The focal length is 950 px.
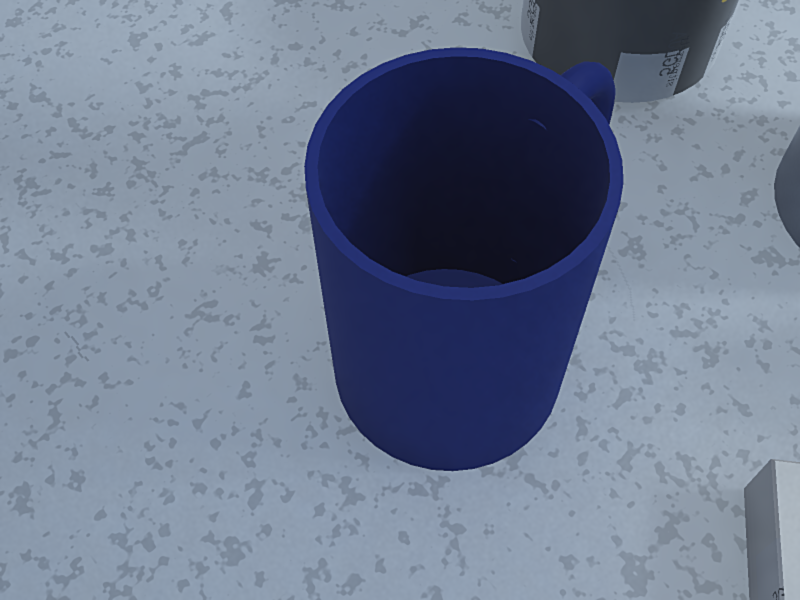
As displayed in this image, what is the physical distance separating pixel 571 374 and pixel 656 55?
0.117m

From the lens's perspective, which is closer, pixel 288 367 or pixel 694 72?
pixel 288 367

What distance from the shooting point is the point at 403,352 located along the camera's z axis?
0.222 metres

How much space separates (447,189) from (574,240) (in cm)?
4.3

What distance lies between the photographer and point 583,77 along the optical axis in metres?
0.244

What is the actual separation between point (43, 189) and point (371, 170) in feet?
0.475

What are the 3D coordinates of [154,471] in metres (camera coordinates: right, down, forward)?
(-0.073, 0.051, 0.284)

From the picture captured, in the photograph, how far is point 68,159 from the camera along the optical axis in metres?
0.344

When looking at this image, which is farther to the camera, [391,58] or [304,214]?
[391,58]

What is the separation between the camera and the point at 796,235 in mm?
321

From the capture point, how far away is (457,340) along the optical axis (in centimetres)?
21.1

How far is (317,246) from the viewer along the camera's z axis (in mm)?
220

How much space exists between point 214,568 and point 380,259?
0.340 ft

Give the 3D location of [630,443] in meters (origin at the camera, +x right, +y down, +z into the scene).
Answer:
(0.070, 0.043, 0.287)

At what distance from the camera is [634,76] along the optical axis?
0.336 meters

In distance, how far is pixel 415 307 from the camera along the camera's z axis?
20.2cm

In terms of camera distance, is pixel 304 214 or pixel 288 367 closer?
pixel 288 367
